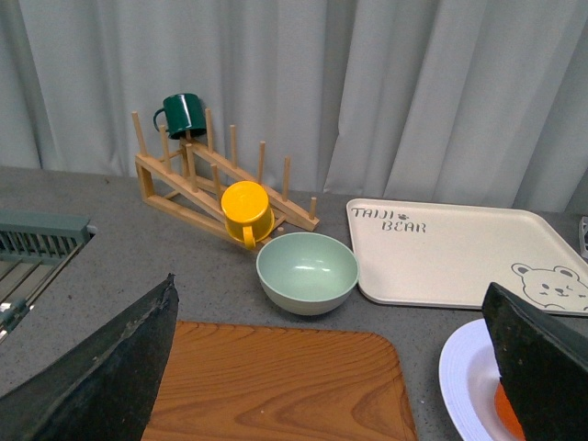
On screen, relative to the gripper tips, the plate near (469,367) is lower.
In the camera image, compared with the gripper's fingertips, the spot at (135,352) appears lower.
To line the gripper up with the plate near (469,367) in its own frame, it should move 18.6 centimeters right and 27.3 centimeters down.
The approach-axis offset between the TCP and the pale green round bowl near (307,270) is 35.6 centimeters.
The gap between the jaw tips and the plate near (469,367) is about 38.3 centimeters.
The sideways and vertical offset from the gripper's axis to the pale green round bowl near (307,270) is 1.1 centimeters right and 25.9 centimeters down.
